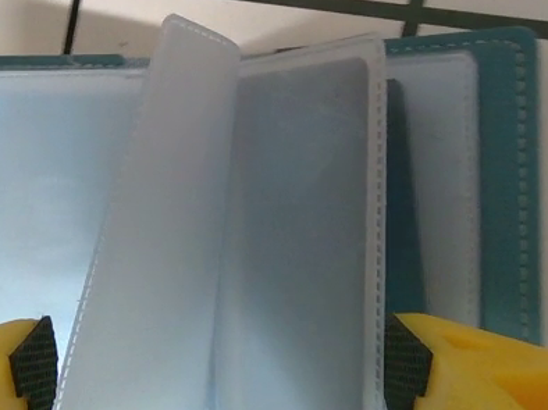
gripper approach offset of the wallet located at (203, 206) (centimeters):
3.3
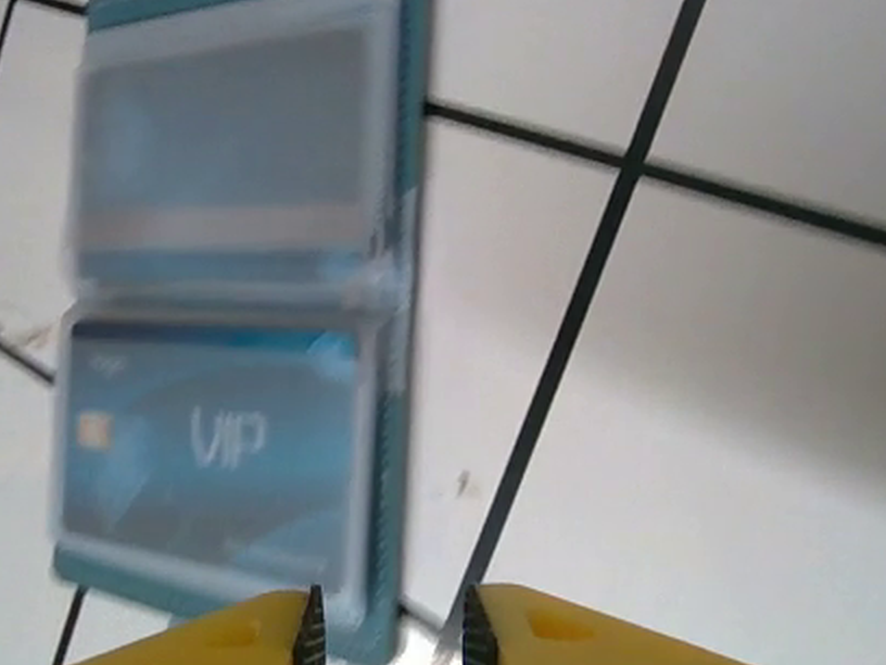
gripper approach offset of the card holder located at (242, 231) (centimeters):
12.2
